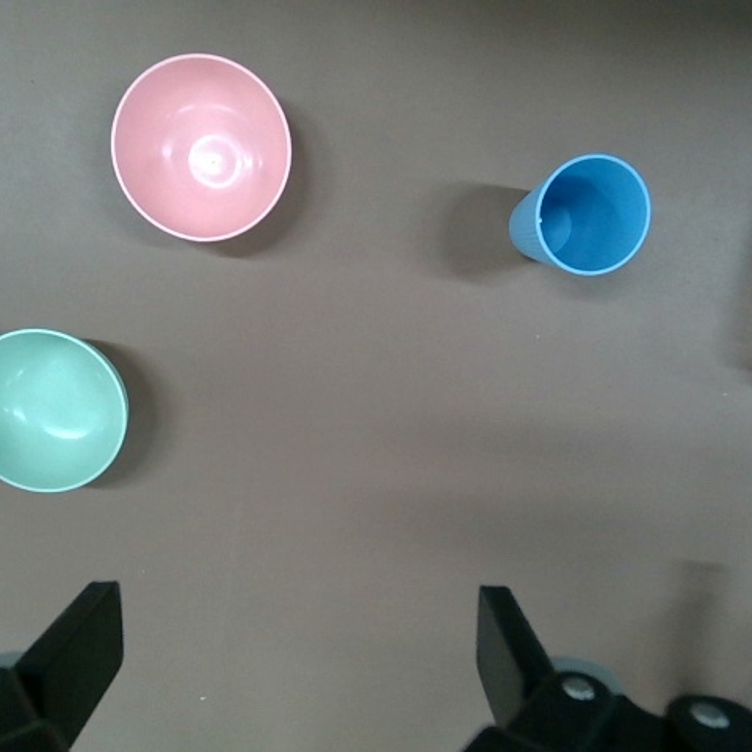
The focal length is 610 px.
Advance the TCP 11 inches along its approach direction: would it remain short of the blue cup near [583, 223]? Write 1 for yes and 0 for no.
1
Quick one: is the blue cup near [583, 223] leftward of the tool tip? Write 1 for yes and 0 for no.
0
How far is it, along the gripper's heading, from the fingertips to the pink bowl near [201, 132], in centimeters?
35.8
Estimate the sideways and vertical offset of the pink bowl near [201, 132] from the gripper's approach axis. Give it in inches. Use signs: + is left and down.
(+4.1, -8.7)
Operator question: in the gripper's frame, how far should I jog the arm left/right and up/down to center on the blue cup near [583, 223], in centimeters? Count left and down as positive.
(-21.3, -14.9)
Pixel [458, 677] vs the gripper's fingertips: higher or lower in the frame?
lower
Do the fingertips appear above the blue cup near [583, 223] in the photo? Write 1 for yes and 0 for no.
0
